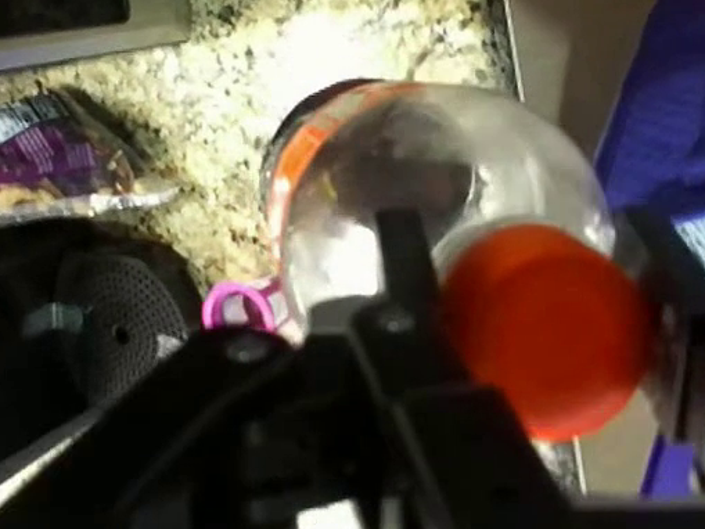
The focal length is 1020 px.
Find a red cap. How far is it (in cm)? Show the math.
Location: (550, 327)
Edges: (474, 246), (625, 404)
Span in the image = √((625 − 474)² + (404 − 246)²) = 219 px
True span ≈ 3.2 cm
Distance from the camera = focal length × true span / span in the image = 1020 × 3.2 / 219 = 14.9 cm
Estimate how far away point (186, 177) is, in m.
0.683
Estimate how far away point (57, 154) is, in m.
0.643
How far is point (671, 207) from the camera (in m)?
0.352
